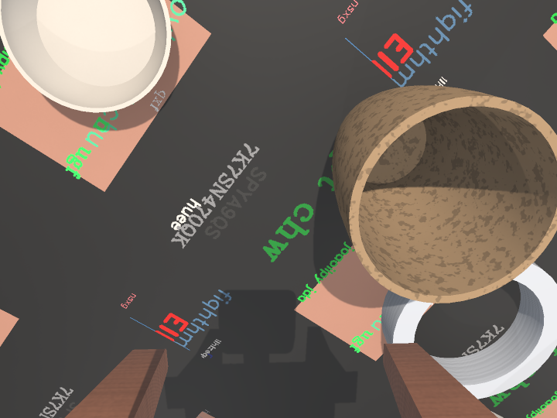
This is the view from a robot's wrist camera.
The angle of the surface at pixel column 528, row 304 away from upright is 0°.
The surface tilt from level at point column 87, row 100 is 65°.
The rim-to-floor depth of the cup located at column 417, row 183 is 8.9 cm.
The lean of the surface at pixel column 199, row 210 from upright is 90°.
